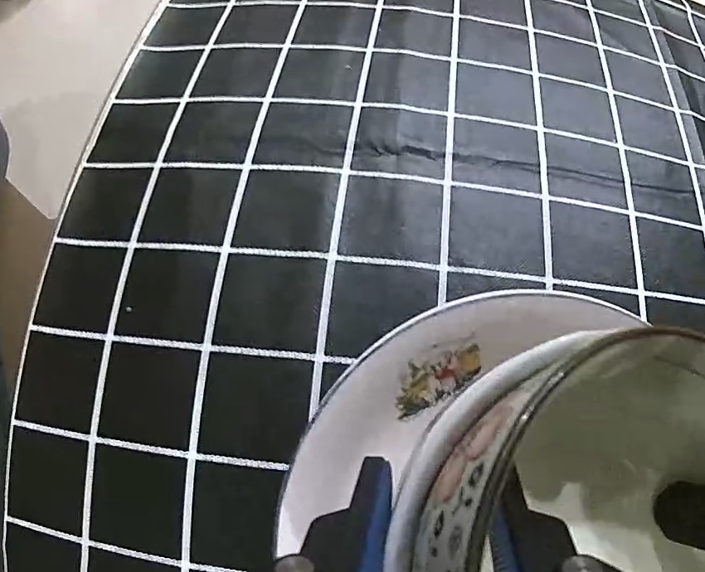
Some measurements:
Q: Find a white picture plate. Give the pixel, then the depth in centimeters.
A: (x=344, y=446), 15.4 centimeters
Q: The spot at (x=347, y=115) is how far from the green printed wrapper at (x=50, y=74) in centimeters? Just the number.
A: no green printed wrapper in this image
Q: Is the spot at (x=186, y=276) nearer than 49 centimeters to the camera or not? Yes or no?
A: yes
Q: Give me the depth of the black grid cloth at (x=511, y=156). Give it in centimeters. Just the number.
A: 25.8
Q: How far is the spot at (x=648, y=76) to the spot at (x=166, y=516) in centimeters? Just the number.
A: 38.8
